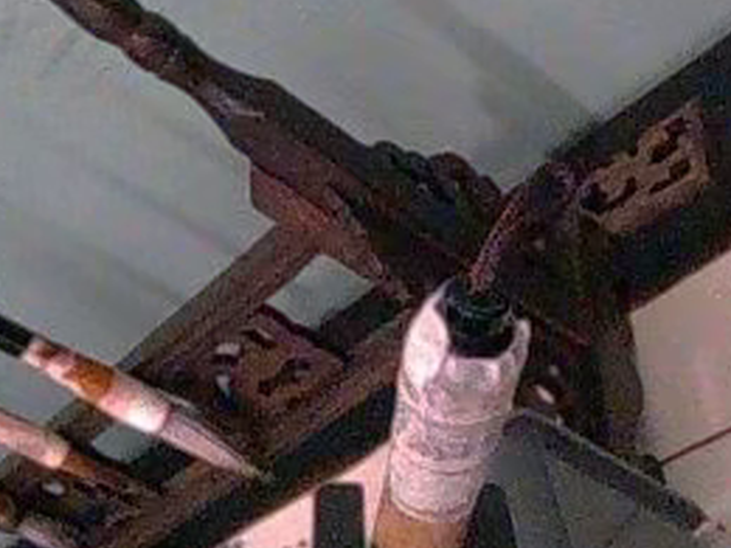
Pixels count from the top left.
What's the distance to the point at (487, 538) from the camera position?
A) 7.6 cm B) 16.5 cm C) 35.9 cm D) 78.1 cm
B

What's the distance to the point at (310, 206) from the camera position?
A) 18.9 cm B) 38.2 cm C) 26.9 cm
C

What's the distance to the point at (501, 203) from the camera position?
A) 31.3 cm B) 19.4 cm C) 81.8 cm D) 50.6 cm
A

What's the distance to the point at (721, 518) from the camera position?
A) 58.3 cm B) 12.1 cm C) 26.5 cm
C

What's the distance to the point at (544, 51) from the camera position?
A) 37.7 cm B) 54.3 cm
A

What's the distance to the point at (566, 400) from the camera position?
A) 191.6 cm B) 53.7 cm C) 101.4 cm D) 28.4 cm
D

